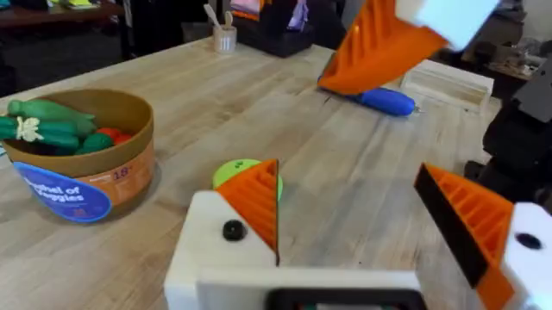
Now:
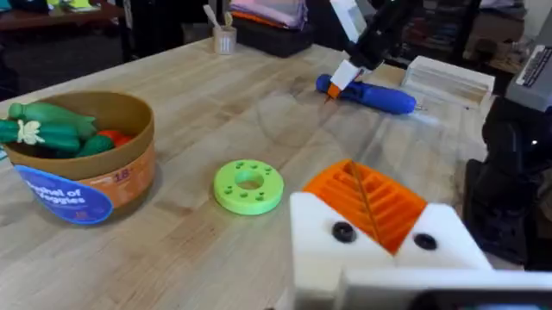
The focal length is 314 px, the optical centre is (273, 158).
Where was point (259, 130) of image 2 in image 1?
[258, 130]
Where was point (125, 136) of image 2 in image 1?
[124, 134]
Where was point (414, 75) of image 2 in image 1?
[413, 77]
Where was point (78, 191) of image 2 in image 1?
[76, 189]
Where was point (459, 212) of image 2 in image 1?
hidden
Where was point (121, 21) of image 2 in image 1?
[120, 19]
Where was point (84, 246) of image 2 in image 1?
[83, 244]
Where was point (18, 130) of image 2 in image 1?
[17, 127]
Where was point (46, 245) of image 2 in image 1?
[44, 243]
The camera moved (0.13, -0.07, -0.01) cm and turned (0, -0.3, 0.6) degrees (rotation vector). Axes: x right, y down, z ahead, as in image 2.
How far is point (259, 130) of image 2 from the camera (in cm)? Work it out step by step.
Match in image 1: (258, 130)
Lens distortion: small
Corrected for the turn = (258, 130) rotated by (0, 0.3, -0.6) degrees = (259, 130)
Disparity in x = 259 - 259 = 0 px, too small to triangulate
Depth ≈ 53.7 cm
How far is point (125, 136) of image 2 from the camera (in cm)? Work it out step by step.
Match in image 1: (124, 134)
Lens distortion: small
Corrected for the turn = (124, 134) rotated by (0, 0.3, -0.6) degrees = (126, 136)
Disparity in x = 126 - 125 = 1 px, too small to triangulate
Depth ≈ 38.1 cm
